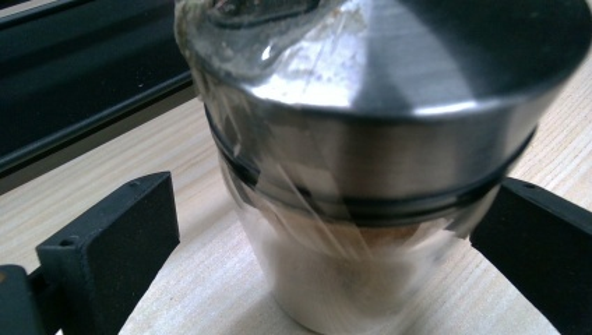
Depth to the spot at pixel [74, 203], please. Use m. 0.164 m.
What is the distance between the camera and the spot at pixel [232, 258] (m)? 0.138 m.
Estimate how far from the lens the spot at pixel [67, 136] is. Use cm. 19.1 cm.
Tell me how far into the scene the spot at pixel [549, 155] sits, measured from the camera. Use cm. 15.8 cm.
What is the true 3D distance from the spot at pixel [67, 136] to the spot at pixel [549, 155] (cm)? 28.1 cm.
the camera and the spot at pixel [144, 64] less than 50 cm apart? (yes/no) Yes.
